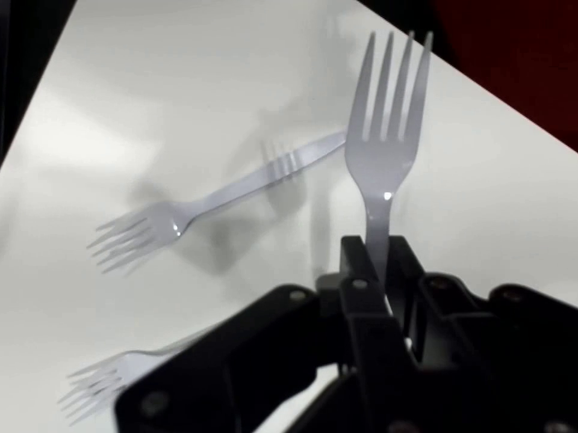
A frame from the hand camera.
Input: Say whether pixel (56, 65) is located less than 100 millimeters from the camera that shot this.
A. No
B. Yes
Output: A. No
Input: What depth would a depth sensor at the camera report for pixel (212, 281)?
A. 410 millimeters
B. 278 millimeters
Output: B. 278 millimeters
Input: which is nearer, pixel (404, 329) or pixel (220, 273)
A. pixel (220, 273)
B. pixel (404, 329)
Output: B. pixel (404, 329)
Input: How far back from the lens is pixel (186, 18)?
A. 117 millimeters
B. 243 millimeters
C. 507 millimeters
Output: B. 243 millimeters
Input: If I'm looking through this camera, how far away is pixel (448, 100)?
A. 129 millimeters
B. 278 millimeters
Output: B. 278 millimeters
Input: How far is pixel (56, 65) to pixel (202, 293)?
A. 153 millimeters
B. 87 millimeters
C. 271 millimeters
Output: A. 153 millimeters
